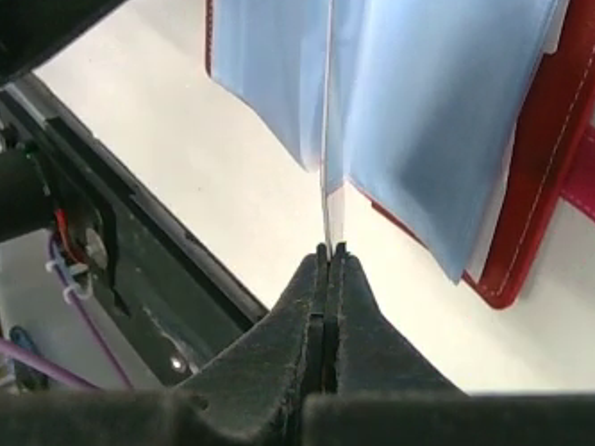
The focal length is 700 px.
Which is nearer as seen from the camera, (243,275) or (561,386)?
(561,386)

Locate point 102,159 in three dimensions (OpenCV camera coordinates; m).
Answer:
(-0.120, -0.040, 0.448)

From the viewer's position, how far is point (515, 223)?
0.180 meters

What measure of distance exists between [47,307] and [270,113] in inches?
21.29

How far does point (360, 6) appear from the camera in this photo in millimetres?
193

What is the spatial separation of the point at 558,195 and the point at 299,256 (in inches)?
5.41

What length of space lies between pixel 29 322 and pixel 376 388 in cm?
80.8

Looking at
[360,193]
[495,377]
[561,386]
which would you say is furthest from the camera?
[360,193]

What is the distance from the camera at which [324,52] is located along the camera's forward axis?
21.0cm

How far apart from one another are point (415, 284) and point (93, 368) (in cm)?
48.0

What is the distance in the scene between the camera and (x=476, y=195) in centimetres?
17.8

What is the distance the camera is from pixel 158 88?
344mm

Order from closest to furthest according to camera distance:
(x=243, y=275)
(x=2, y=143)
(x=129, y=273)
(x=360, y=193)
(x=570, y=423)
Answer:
(x=570, y=423), (x=360, y=193), (x=243, y=275), (x=129, y=273), (x=2, y=143)

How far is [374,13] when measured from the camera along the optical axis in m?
0.190

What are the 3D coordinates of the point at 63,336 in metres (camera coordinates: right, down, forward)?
(-0.224, 0.108, 0.705)

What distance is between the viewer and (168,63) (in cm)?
32.4

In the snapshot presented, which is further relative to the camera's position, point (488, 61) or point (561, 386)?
point (561, 386)

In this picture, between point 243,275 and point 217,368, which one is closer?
point 217,368

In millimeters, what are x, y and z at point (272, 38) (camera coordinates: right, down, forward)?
(-8, -61, 230)

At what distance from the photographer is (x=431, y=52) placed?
17.6cm

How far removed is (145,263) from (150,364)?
0.086 meters

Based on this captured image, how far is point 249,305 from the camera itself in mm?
354

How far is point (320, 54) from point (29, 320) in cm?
69.7
